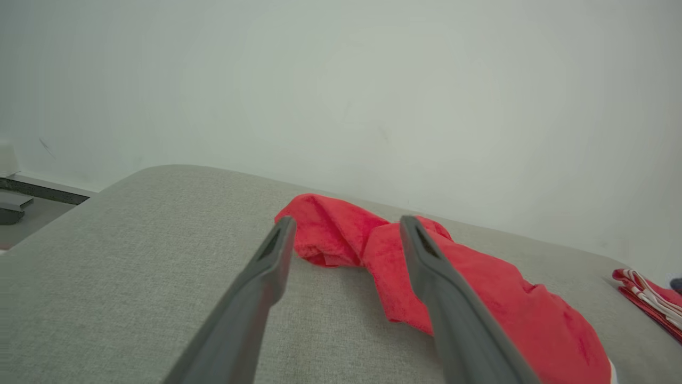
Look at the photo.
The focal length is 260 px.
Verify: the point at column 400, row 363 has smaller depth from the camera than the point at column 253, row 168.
Yes.

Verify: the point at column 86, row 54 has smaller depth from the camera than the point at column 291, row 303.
No.

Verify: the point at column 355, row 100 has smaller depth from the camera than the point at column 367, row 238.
No.

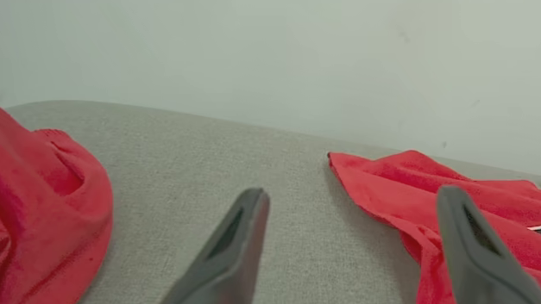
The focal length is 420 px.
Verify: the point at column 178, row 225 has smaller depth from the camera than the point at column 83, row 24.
Yes.

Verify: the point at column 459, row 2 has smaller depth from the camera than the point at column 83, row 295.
No.

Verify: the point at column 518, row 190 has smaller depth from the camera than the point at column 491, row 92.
Yes.

